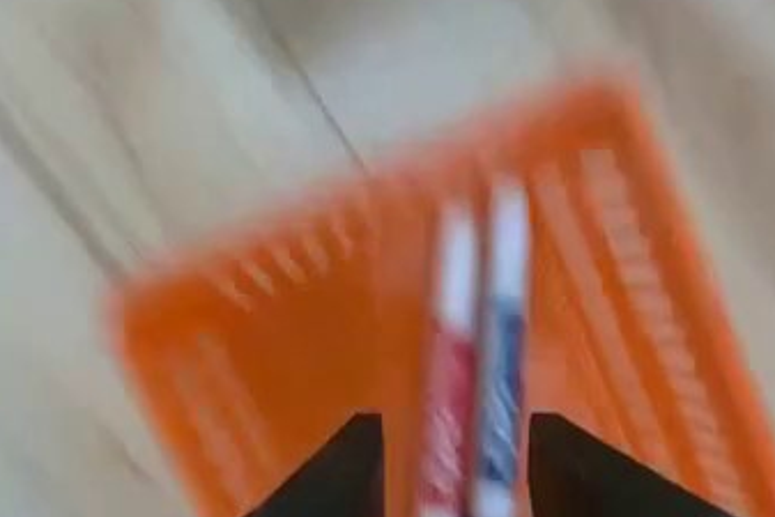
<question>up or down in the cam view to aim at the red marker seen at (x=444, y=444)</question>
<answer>down</answer>
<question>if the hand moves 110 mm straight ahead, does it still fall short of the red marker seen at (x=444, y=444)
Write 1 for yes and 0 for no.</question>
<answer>0</answer>
